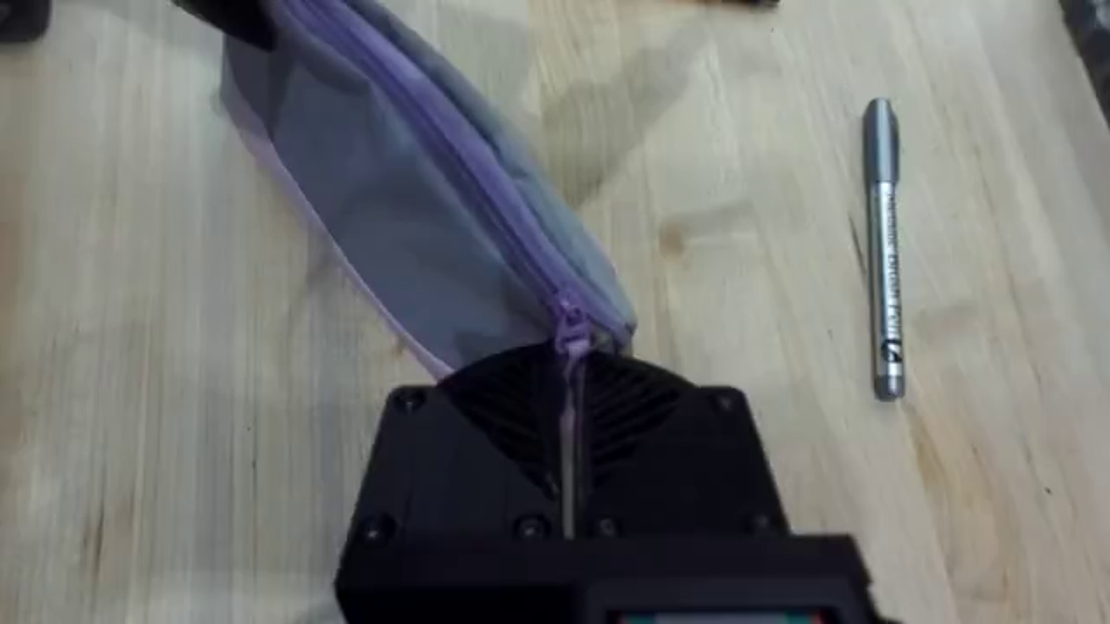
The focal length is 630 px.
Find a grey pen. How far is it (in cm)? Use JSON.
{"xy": [880, 122], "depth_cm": 30.1}
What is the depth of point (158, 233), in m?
0.291
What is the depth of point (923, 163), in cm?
30.5
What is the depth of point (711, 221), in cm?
29.5
